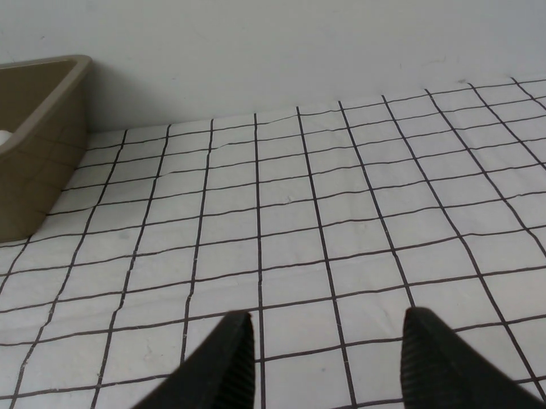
Input: I'd like to know which is nearer the camera: the spot at pixel (x=114, y=383) or the spot at pixel (x=16, y=216).
Output: the spot at pixel (x=114, y=383)
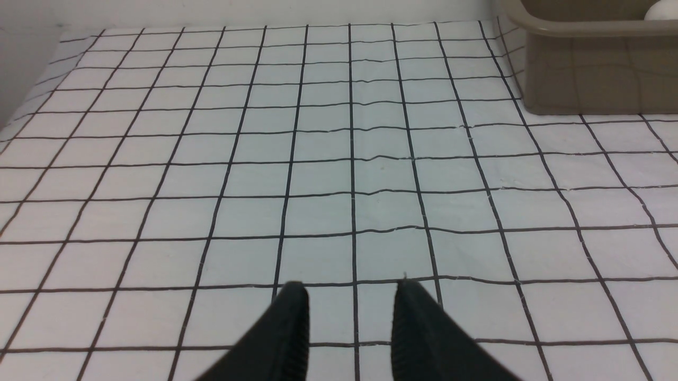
Input: I'd like to know which is nearer the camera: the spot at pixel (x=266, y=299) or the spot at pixel (x=224, y=44).
Output: the spot at pixel (x=266, y=299)
